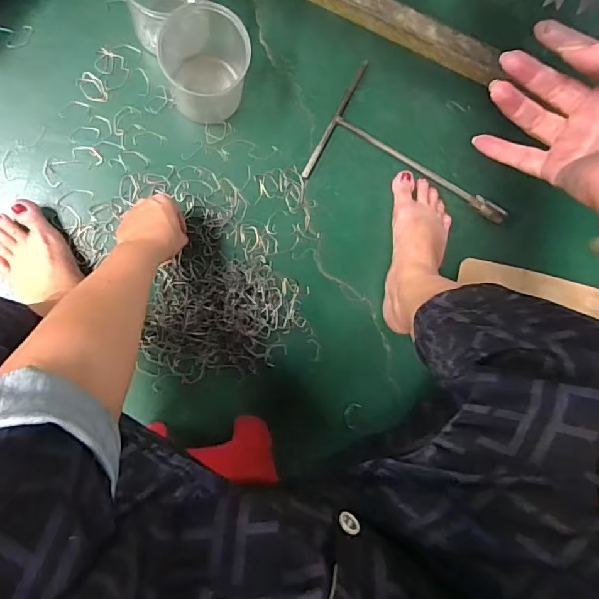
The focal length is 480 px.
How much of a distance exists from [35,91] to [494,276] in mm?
674

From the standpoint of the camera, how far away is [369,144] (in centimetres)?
66.6

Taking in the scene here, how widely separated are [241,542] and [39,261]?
43.7 centimetres

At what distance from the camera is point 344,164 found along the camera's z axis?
26.13 inches

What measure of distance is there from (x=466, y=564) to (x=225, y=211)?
46.3 centimetres

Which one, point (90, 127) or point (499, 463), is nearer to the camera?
point (499, 463)

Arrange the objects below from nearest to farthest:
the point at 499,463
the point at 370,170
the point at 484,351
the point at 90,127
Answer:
the point at 499,463 < the point at 484,351 < the point at 90,127 < the point at 370,170

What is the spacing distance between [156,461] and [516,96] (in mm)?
381

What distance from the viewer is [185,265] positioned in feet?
2.066

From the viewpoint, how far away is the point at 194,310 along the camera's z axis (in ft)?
2.002

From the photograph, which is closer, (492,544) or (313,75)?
(492,544)

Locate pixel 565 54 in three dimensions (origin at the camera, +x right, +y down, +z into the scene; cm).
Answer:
(15.4, -14.3, 26.8)

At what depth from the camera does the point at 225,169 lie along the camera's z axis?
24.84 inches

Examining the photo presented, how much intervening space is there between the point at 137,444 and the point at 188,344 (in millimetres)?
246

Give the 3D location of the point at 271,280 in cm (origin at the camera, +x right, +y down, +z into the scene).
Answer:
(-3.9, -3.0, 65.2)

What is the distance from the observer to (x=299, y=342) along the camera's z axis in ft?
2.206

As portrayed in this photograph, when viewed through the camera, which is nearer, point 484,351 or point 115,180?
point 484,351

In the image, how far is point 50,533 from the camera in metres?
0.202

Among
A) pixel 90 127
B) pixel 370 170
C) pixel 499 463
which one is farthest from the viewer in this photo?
pixel 370 170

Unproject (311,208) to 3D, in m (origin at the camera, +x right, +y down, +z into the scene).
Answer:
(0.016, -0.131, 0.662)

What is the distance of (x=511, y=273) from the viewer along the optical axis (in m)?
0.696

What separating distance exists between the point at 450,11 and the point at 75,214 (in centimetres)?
64.2

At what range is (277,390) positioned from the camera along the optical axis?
2.223 ft
